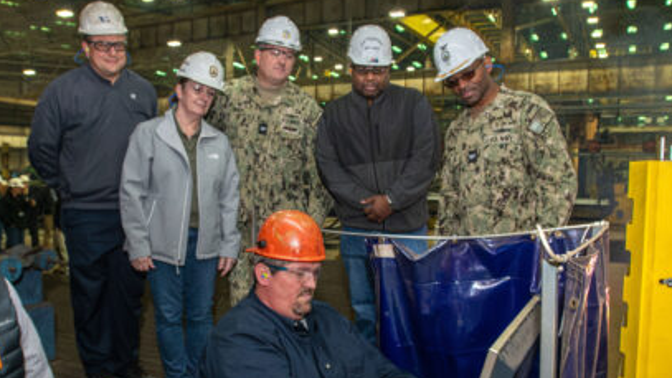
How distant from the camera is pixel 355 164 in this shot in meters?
3.39

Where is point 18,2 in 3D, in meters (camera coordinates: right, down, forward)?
(-8.43, -4.93, 16.35)

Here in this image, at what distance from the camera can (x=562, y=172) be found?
122 inches

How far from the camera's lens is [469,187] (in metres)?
3.33

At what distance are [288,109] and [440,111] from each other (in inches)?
534

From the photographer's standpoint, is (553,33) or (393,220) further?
(553,33)

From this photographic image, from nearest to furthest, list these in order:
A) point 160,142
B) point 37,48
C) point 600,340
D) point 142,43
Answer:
point 600,340 < point 160,142 < point 142,43 < point 37,48

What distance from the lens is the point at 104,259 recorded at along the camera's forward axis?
3.27 m

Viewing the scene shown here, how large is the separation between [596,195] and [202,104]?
11.9m

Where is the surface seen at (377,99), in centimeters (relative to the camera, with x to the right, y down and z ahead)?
(25, -51, 337)

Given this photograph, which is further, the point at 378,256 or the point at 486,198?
the point at 486,198

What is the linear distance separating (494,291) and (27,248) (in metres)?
3.33

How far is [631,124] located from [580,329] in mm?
23008

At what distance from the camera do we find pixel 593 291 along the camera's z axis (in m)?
1.96

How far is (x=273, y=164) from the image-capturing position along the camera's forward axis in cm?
362

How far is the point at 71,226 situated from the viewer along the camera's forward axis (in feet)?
10.5

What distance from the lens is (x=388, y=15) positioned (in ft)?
42.2

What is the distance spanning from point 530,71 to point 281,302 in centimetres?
1189

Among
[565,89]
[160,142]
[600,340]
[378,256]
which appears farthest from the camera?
[565,89]

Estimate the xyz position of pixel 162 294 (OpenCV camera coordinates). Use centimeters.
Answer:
(-92, 57, 310)

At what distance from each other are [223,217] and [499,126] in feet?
5.36

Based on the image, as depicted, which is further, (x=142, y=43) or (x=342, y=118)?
(x=142, y=43)

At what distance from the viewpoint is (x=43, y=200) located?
43.4 ft
